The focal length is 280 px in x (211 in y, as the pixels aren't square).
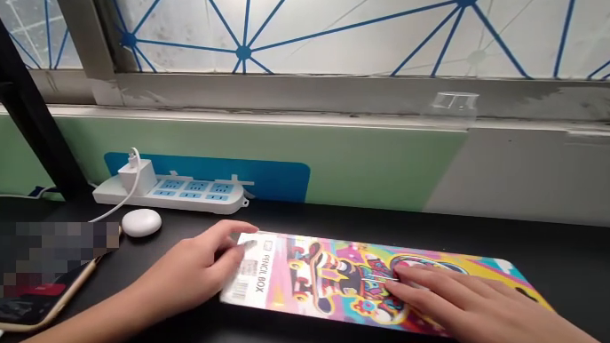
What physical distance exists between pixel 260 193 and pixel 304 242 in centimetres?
17.4

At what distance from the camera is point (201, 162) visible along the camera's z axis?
0.434 meters

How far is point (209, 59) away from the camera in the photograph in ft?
1.321

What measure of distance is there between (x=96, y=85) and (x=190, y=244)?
0.386m

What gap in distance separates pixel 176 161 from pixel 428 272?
0.383m

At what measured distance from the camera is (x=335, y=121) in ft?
1.372

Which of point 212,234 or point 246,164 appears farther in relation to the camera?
point 246,164

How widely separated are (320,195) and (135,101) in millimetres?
373

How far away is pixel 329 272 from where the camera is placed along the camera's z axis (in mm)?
289

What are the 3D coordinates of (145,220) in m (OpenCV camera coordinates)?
(-0.218, 0.089, 0.346)

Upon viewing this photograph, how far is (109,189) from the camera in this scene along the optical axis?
387 millimetres

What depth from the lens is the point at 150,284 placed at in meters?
0.201

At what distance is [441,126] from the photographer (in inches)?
16.45

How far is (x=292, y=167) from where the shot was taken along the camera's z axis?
1.470 ft

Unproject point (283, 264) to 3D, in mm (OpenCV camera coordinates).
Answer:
(-23, 128, 289)

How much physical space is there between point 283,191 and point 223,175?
10.8cm

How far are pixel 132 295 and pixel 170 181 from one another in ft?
0.916

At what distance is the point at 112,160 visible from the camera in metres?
0.423

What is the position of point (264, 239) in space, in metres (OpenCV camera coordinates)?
(-0.048, 0.105, 0.321)
